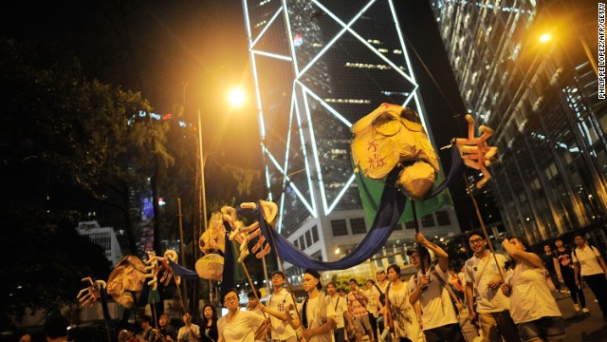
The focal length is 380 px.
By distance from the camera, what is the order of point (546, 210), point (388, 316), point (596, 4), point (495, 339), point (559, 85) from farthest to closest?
1. point (546, 210)
2. point (559, 85)
3. point (596, 4)
4. point (388, 316)
5. point (495, 339)

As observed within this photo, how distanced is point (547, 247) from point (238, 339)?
7.31 m

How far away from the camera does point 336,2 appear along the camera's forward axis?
233 ft

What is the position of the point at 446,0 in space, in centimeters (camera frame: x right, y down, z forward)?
(1429, -1704, 3822)

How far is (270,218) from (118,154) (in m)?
9.05

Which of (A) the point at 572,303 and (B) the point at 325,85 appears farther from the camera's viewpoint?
(B) the point at 325,85

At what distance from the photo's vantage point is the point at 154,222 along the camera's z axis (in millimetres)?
13438

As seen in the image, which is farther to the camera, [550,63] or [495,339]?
[550,63]

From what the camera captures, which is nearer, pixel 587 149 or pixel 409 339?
pixel 409 339

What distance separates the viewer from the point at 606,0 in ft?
45.1

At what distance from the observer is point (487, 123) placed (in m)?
33.6

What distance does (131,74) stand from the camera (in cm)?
1366

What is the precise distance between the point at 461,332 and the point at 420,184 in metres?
1.77

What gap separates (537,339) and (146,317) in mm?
8082

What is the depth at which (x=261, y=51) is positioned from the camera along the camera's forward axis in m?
74.4

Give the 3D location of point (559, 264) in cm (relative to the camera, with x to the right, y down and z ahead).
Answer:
(544, 199, 813)

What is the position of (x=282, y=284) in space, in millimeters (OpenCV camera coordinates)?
(-316, 1679, 5656)

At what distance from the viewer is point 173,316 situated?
14273mm

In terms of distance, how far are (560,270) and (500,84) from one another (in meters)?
24.9

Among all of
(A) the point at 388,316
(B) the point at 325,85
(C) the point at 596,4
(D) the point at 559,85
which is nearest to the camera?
(A) the point at 388,316

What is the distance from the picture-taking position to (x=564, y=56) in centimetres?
1753

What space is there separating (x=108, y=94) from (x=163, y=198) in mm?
5276

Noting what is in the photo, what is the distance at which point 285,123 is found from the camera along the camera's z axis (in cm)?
6975
